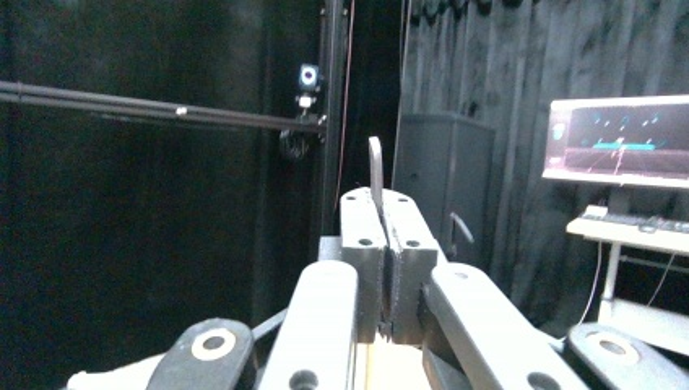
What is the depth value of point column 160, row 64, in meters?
1.117

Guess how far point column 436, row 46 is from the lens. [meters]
2.262

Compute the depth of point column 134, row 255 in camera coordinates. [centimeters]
110.2

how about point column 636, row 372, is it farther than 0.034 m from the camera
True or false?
True

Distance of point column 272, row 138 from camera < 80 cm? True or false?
False

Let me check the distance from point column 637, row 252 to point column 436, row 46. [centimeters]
157.2

